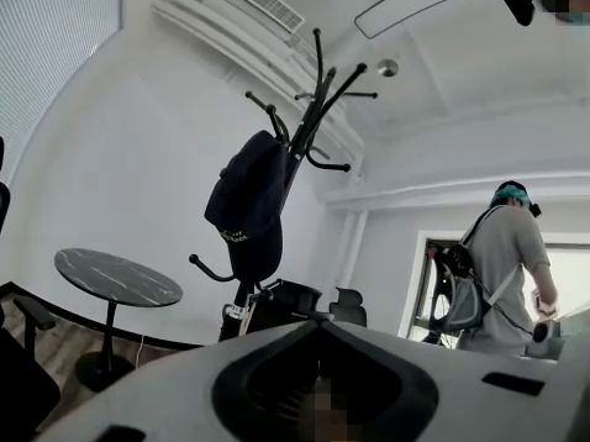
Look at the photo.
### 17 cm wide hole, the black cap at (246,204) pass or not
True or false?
True.

